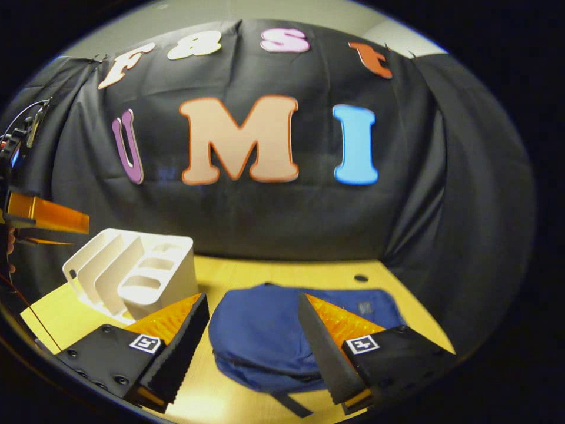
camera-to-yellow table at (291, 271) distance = 65.0 cm
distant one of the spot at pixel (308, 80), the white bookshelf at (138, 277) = the spot at pixel (308, 80)
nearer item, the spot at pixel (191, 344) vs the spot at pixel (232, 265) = the spot at pixel (191, 344)
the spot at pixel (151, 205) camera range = 58.8 cm
